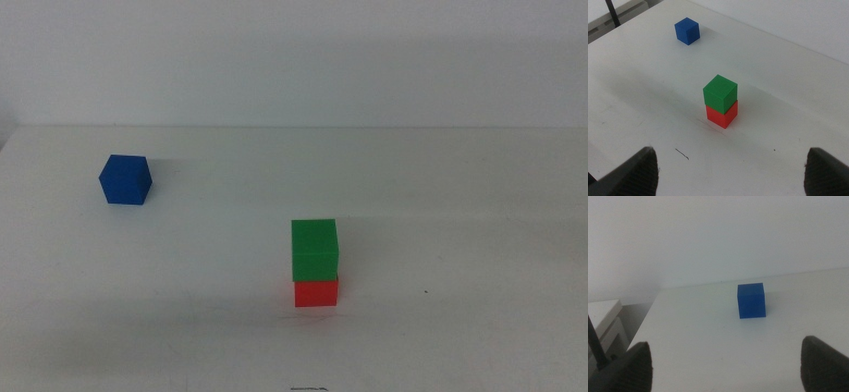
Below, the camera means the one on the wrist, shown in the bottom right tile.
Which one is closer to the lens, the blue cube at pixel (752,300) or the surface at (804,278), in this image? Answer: the blue cube at pixel (752,300)
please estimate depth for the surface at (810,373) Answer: 10.7 cm
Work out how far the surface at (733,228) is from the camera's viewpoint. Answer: 59.9 cm
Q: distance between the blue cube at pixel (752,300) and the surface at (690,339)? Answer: 13.3 cm
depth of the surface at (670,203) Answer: 58.2 cm
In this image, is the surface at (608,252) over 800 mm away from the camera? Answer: no
